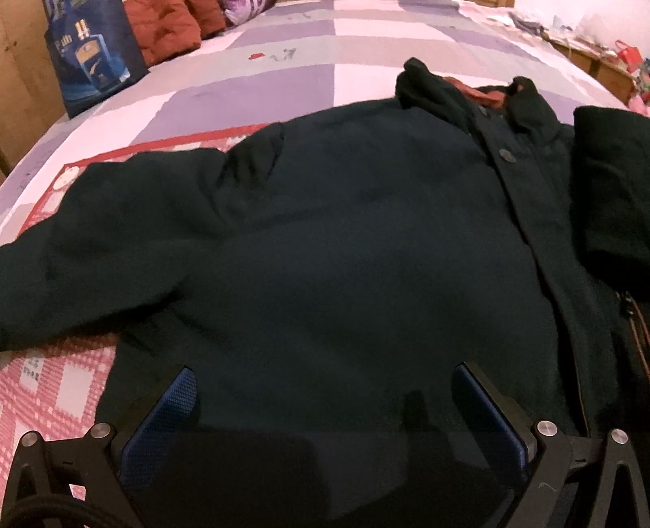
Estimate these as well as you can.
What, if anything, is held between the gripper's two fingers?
nothing

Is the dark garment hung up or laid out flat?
laid out flat

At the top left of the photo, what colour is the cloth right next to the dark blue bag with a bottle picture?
reddish-brown

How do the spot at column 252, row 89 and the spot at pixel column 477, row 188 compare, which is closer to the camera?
the spot at pixel column 477, row 188

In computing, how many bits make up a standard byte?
eight

